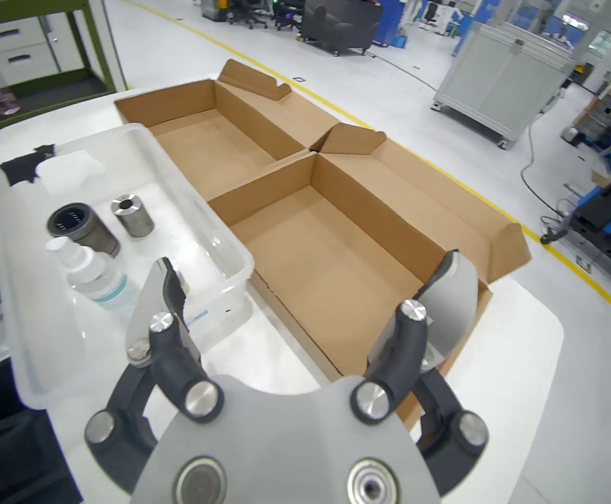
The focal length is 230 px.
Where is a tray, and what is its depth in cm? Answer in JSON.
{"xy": [190, 185], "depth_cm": 26.6}
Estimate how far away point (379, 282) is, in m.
0.33
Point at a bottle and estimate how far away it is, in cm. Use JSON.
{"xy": [92, 273], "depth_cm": 19.1}
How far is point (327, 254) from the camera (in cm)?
34.9
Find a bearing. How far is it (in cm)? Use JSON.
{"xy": [81, 230], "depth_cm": 25.2}
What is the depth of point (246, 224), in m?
0.36
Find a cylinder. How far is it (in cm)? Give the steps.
Location: (132, 217)
Endpoints: (121, 224), (145, 208)
Size in the image = √((145 - 121)² + (224 - 208)²) = 29 px
Real size ≈ 3.7 cm
Distance from the camera = focal length · real size / size in the image = 230 · 3.7 / 29 = 29.3 cm
